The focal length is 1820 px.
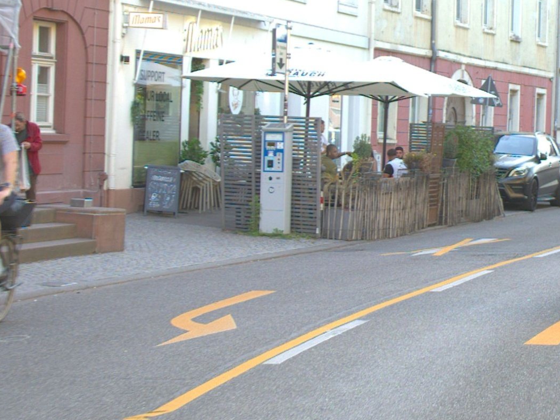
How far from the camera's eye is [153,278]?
19.9 meters

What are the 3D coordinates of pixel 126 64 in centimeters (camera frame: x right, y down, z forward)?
(-245, -232, 2932)

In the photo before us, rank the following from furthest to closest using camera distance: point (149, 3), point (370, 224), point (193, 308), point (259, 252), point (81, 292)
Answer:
point (149, 3) > point (370, 224) > point (259, 252) > point (81, 292) > point (193, 308)

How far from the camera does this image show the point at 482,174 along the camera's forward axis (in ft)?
111

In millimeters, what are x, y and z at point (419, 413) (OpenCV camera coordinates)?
(772, 1121, 10109)

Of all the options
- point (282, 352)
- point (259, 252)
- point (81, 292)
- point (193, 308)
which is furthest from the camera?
point (259, 252)

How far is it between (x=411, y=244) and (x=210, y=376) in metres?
15.2

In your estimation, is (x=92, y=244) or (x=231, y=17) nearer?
(x=92, y=244)

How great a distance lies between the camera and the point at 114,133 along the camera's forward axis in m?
28.9

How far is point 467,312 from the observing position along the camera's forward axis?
1579cm

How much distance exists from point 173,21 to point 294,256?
22.3 feet

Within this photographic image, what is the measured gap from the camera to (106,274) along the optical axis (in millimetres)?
20110

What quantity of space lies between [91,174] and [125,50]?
2.24m

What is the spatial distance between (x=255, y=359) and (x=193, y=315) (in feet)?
10.1

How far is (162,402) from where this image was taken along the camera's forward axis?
10.6 m

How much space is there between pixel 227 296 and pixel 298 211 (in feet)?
32.5

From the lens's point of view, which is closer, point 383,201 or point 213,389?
point 213,389

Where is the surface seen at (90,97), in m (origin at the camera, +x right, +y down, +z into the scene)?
(-2.91, -1.72, 28.16)

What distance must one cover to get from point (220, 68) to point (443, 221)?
16.4 feet

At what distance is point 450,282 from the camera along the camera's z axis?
19148 millimetres

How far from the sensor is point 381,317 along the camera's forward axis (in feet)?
50.5

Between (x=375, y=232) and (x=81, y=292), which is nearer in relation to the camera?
(x=81, y=292)

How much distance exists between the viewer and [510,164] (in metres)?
36.0
